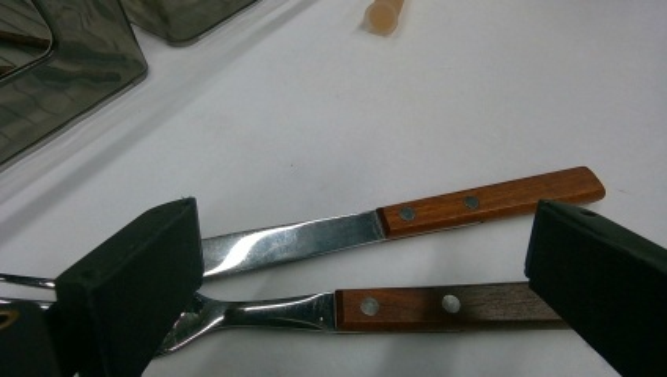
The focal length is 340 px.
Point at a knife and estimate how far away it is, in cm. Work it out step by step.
Pixel: (246, 250)
Edges: (399, 204), (405, 235)
Size in pixels = sqrt((405 - 399)^2 + (235 - 204)^2) = 32 px
Physical size ≈ 1.2 cm
Depth = focal length * physical size / size in pixels = 340 * 1.2 / 32 = 12.8 cm
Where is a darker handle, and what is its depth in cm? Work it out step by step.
Pixel: (505, 200)
Edges: (488, 185), (494, 219)
Size in pixels = sqrt((494 - 488)^2 + (219 - 185)^2) = 35 px
Physical size ≈ 1.4 cm
Depth = focal length * physical size / size in pixels = 340 * 1.4 / 35 = 13.6 cm
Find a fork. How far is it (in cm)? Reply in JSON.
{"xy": [479, 307], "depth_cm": 11.0}
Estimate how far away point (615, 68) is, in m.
0.211
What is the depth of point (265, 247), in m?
0.126
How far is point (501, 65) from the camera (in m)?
0.205
